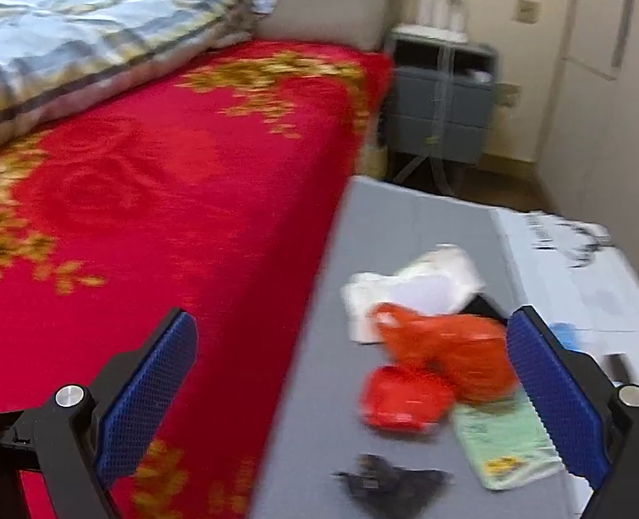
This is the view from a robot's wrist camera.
camera to the small red bag located at (x=403, y=397) distance pls
Measure in inches. Number only. Answer: 12.5
please estimate depth for the green packet located at (x=508, y=437)
Measure in inches. Number only. Answer: 12.2
which is deeper the orange bag located at (x=447, y=352) or the point at (x=508, y=156) Answer: point at (x=508, y=156)
What's the depth of the black scrap located at (x=391, y=487) in this frame, in inches? Number only. Answer: 10.4
I need to know which is nearer the camera, the red bed located at (x=83, y=216) or the gray-and-white table located at (x=407, y=221). Answer: red bed
Estimate depth: the point at (x=385, y=345). Measure in inches. Number only. Answer: 14.4
